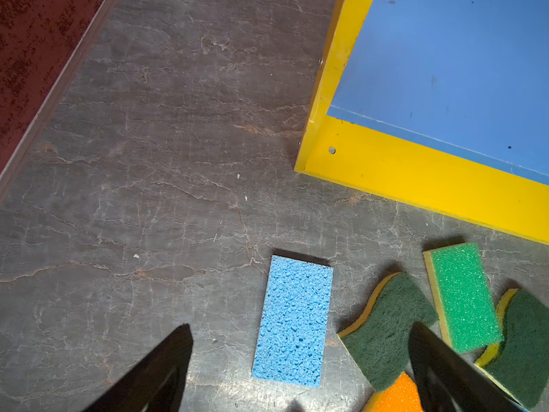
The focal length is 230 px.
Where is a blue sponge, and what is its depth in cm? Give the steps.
Position in the image: (296, 302)
Edge pixels: (262, 315), (326, 327)
Size in the image = √((326 − 262)² + (327 − 315)²) = 65 px
Physical size ≈ 7.4 cm
Depth = focal length × physical size / size in the image = 230 × 7.4 / 65 = 26.2 cm
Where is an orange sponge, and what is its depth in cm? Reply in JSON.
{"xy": [399, 398], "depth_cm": 25.6}
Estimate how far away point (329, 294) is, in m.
0.273
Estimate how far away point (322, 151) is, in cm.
30.9
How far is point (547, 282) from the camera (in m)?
0.329
